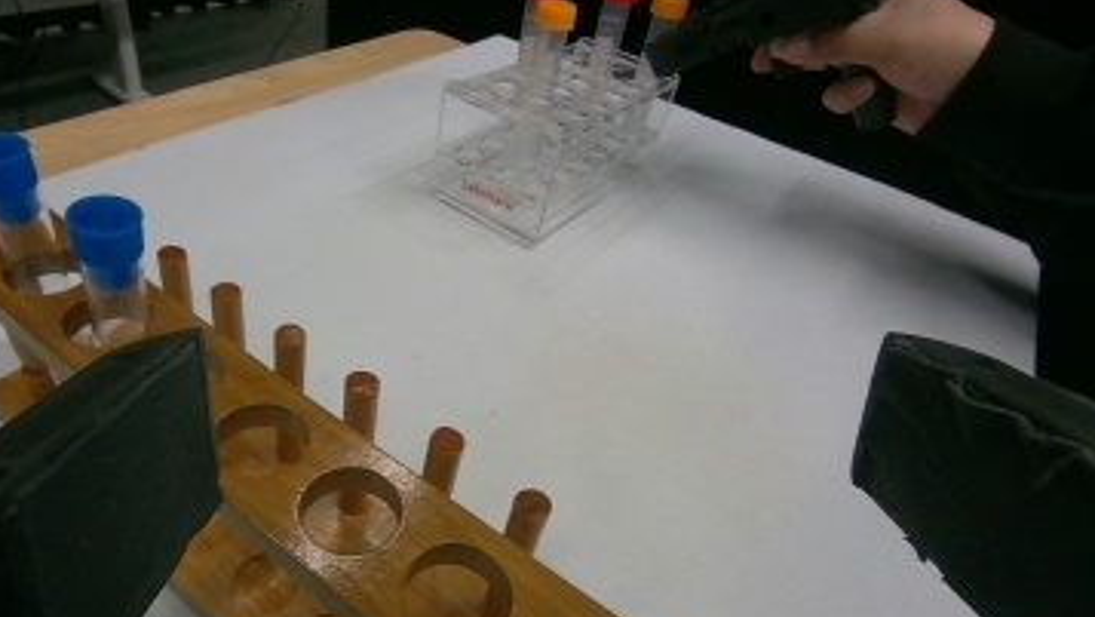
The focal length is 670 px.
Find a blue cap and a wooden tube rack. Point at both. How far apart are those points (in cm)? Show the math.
Blue cap: at (105, 216), depth ≈ 16.0 cm
Wooden tube rack: at (384, 600), depth ≈ 13.4 cm
Difference in the image plane ≈ 10.8 cm
Depth difference = 16.0 − 13.4 = 2.6 cm
Total distance = √(difference in the image plane² + depth difference²) = √(10.8² + 2.6²) = 11.1 cm
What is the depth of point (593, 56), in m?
0.427
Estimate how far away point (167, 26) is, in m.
2.164
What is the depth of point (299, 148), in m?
0.440
